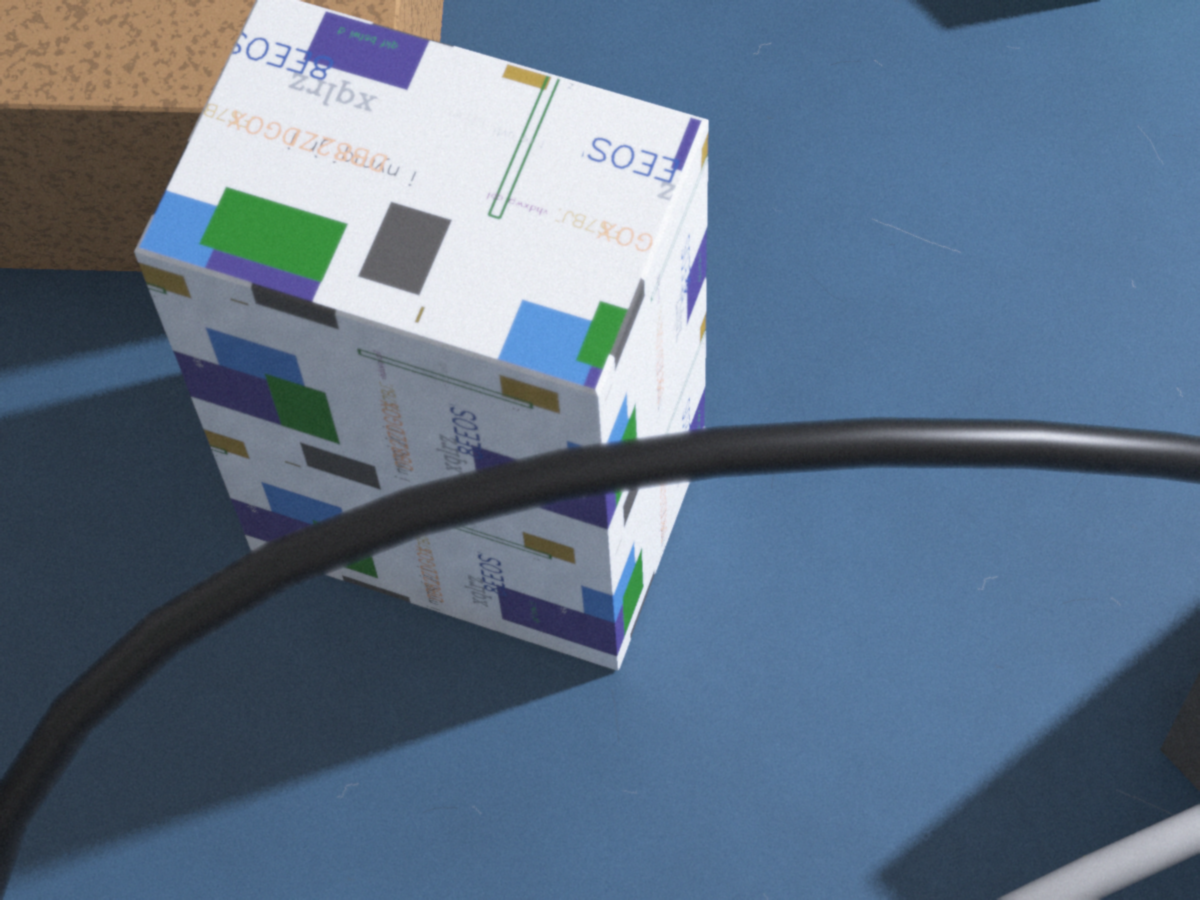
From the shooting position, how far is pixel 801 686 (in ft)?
2.058

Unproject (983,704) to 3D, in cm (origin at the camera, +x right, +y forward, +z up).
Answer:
(8.9, 62.4, -5.9)

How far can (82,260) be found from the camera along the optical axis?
0.673 meters

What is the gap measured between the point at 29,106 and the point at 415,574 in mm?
137

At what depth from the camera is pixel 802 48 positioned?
0.699 m

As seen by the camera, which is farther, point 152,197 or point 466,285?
point 152,197

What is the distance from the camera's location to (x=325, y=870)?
61.3cm

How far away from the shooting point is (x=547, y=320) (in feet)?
1.640

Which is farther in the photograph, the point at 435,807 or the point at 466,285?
the point at 435,807

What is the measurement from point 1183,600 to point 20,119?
0.291 meters

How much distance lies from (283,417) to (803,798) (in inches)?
6.00

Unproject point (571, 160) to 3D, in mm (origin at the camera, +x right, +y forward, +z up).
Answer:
(-5, 514, 55)

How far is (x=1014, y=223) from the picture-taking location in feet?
2.217

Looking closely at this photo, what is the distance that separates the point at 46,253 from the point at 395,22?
0.118 metres

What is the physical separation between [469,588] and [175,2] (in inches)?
5.90

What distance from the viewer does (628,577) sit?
0.599 m

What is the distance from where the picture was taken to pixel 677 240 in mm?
526

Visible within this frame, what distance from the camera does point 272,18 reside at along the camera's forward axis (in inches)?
20.83

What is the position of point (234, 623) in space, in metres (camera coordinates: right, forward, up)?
(-0.086, 0.638, -0.041)

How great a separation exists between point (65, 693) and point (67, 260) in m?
0.358
